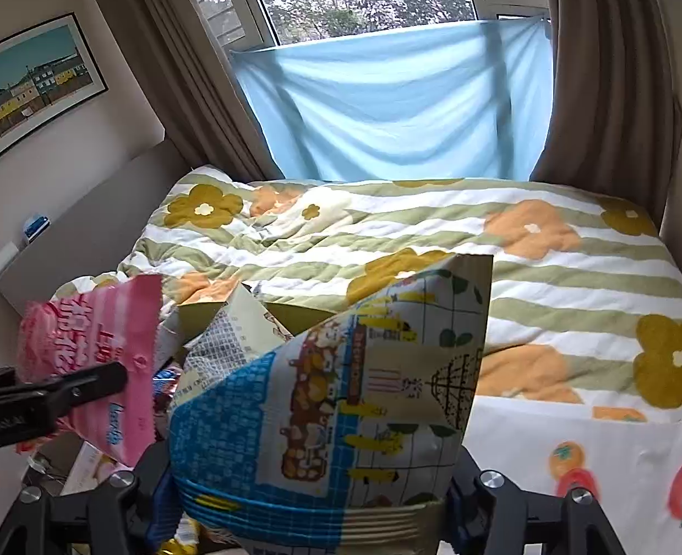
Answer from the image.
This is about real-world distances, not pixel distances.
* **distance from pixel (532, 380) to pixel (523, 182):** 0.733m
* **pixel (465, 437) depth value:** 0.320m
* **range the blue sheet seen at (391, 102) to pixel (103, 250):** 1.287m
